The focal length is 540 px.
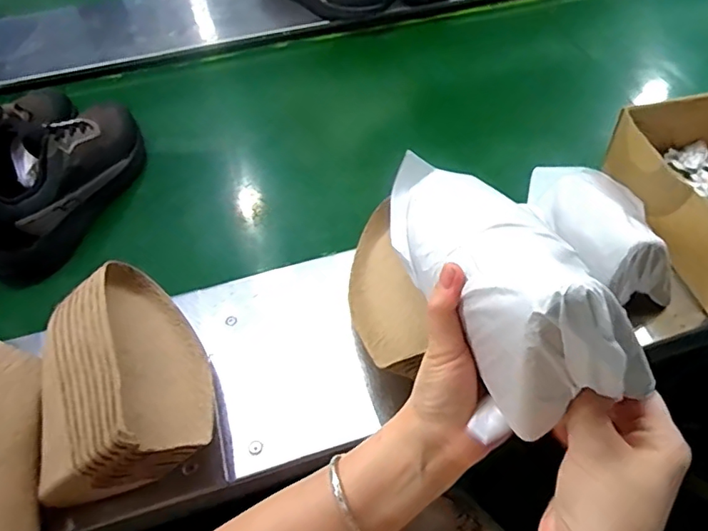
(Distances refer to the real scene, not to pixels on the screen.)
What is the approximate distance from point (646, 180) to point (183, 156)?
2.151ft

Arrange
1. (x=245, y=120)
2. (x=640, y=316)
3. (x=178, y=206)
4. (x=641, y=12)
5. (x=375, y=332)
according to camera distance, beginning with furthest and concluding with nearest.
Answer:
(x=641, y=12)
(x=245, y=120)
(x=178, y=206)
(x=640, y=316)
(x=375, y=332)

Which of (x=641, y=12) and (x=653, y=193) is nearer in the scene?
(x=653, y=193)

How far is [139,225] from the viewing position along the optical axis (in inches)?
29.68

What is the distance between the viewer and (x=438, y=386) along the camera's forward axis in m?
0.33

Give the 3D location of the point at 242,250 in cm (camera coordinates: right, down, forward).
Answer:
(-16.1, -2.2, 78.1)

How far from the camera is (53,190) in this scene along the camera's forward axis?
2.228ft

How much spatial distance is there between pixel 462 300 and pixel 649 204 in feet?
1.43

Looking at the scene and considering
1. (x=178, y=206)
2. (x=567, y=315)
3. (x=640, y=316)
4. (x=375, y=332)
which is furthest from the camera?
(x=178, y=206)

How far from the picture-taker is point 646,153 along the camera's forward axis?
629mm

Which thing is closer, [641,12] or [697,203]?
[697,203]

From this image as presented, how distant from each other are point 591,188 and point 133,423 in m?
0.56

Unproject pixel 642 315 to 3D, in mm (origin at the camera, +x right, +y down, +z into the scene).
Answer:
(329, 57, 606)

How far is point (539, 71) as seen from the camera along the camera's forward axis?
926 millimetres

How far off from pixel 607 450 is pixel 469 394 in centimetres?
8.5

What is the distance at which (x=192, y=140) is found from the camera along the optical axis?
2.845 ft

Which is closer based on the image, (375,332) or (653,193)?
(375,332)

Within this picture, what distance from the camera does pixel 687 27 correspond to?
1018 millimetres

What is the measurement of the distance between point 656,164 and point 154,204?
2.155 ft

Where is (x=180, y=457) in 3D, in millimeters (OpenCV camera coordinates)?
(-154, 170, 480)

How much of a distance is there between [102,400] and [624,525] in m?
0.38

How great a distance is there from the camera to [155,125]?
877 mm

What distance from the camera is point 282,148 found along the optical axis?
87.6cm
